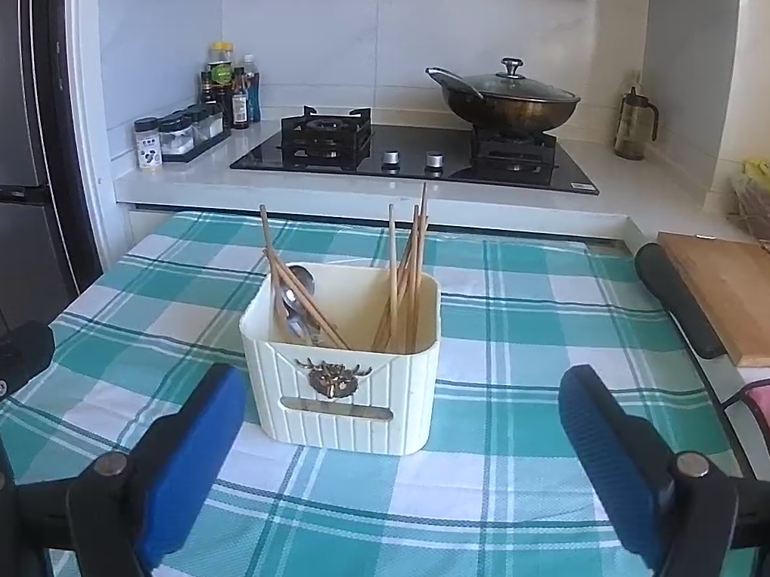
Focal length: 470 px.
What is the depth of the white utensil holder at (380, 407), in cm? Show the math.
Actual size: about 15.2 cm
Opposite edges: (244, 347), (436, 366)
Apparent size = sqrt((436 - 244)^2 + (366 - 347)^2) = 193 px
Distance = focal length * actual size / apparent size = 470 * 15.2 / 193 = 37.0 cm
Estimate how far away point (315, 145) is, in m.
1.027
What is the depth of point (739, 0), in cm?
64.4
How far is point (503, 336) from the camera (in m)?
0.559
